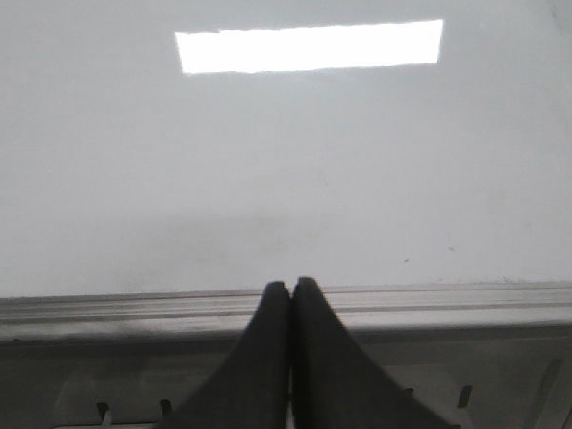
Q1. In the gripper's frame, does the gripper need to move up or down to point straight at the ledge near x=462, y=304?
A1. down

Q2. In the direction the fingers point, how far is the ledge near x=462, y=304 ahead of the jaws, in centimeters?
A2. 8.1 centimeters

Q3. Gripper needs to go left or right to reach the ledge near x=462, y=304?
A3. right

